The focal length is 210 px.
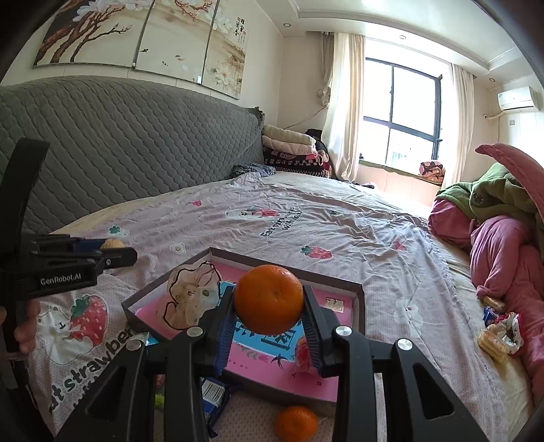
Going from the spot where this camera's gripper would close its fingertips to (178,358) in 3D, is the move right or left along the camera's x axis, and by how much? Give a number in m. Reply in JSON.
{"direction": "left", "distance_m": 0.032}

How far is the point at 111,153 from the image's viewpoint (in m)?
0.582

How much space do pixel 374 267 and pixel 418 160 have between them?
3402 millimetres

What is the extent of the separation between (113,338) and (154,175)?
814mm

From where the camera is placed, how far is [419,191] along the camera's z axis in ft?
7.477

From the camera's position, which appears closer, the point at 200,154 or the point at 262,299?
the point at 262,299

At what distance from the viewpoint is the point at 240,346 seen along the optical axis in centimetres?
22.8

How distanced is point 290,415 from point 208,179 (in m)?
1.232

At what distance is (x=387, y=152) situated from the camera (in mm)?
2833

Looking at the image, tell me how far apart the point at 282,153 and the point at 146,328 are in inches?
75.39

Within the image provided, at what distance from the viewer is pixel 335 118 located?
224.2cm

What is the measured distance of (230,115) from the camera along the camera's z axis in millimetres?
1307

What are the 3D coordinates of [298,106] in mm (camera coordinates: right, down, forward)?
(389, -1781, 2414)

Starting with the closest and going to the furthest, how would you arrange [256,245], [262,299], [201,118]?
[262,299] < [256,245] < [201,118]

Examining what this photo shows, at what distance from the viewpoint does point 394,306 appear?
31.2 centimetres

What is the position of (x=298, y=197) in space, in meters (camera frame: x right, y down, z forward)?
(0.125, -0.177, 0.903)

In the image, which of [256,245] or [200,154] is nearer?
[256,245]

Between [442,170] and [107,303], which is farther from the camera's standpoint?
[442,170]

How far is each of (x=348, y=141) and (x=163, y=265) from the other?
8.516ft

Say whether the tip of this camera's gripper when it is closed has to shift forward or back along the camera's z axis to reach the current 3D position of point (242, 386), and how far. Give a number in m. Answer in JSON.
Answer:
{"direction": "forward", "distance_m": 0.037}

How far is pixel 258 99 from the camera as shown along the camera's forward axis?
1988 mm

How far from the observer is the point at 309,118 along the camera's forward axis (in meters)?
2.427

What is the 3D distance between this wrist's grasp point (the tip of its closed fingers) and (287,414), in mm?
120

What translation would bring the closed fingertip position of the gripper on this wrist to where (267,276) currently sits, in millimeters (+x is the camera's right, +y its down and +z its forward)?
(-2, -18, -28)

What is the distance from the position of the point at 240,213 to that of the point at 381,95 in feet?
11.429

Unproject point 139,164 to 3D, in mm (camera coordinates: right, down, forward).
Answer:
(-556, -314, 727)

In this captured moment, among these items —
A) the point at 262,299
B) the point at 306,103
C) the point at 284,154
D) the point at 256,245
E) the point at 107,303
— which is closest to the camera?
the point at 262,299
